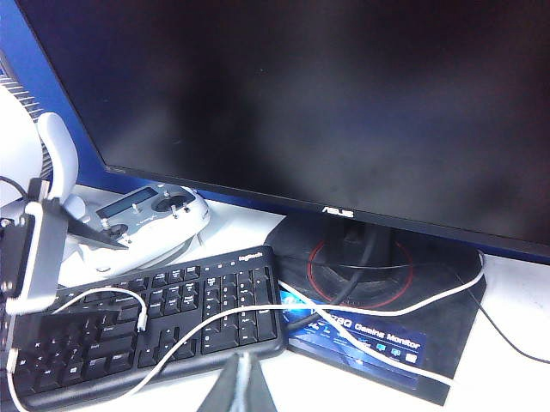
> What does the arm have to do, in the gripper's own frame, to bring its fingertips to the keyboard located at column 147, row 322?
14.1cm left; 25.2cm down; 23.3cm forward.
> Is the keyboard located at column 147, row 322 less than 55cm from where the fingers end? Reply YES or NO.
YES.
